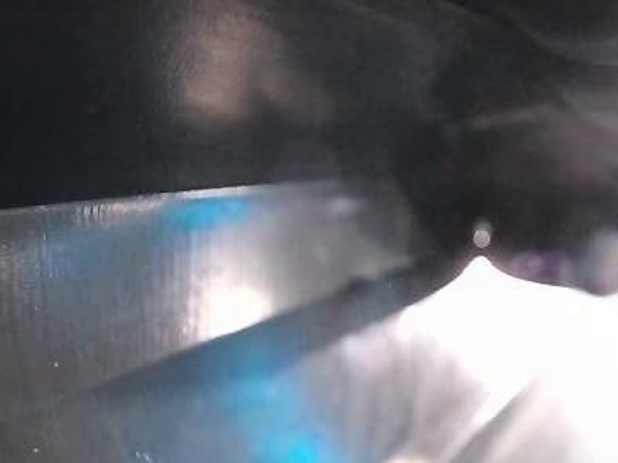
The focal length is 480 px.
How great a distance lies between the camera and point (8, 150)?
1.84 inches

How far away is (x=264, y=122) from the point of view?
61mm

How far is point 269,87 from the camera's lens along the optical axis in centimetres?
5.6

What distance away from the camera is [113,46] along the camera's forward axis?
4.4 centimetres

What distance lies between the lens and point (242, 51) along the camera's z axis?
51 mm

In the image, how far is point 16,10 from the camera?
39mm

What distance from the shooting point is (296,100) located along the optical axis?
2.32 inches
